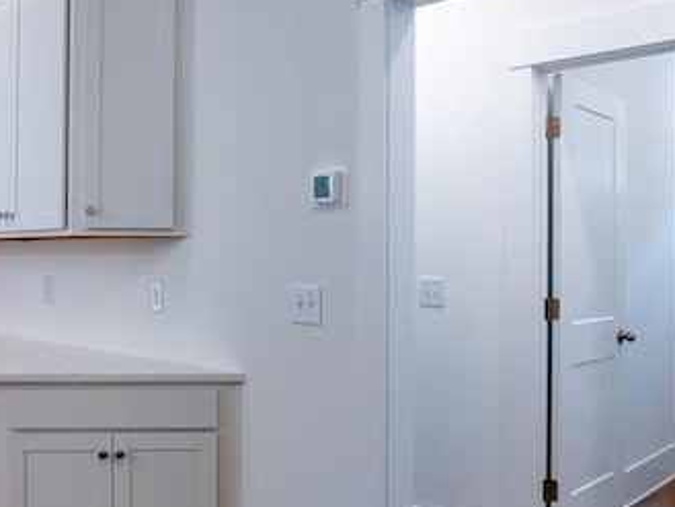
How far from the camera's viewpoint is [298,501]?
2.38 meters

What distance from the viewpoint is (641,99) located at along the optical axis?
4279 millimetres

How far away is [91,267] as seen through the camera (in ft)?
10.6

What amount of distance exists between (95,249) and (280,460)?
1.30 metres

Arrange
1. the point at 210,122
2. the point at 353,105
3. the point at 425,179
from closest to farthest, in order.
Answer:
1. the point at 353,105
2. the point at 210,122
3. the point at 425,179

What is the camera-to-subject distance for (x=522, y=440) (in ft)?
9.97

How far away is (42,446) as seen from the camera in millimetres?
2488

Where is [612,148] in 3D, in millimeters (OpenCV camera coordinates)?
(1233, -470, 3586)

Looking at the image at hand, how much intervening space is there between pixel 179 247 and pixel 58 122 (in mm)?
626

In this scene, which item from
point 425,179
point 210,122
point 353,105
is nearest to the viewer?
point 353,105

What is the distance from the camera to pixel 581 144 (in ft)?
10.8

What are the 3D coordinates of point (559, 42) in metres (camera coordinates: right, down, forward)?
(0.82, -0.78, 2.95)

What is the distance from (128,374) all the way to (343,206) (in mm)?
879

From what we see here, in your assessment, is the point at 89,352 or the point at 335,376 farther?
the point at 89,352

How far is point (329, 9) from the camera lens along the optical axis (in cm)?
232

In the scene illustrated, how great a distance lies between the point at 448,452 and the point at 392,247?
1376mm

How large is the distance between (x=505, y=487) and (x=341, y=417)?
1115 mm

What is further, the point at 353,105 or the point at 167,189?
the point at 167,189

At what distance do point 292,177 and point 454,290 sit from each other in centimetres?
111

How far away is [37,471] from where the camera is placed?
2.48 m

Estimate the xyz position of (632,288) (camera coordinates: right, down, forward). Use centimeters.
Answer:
(157, 19, 424)

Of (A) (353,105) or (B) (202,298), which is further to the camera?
(B) (202,298)

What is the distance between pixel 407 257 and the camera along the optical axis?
2246 millimetres
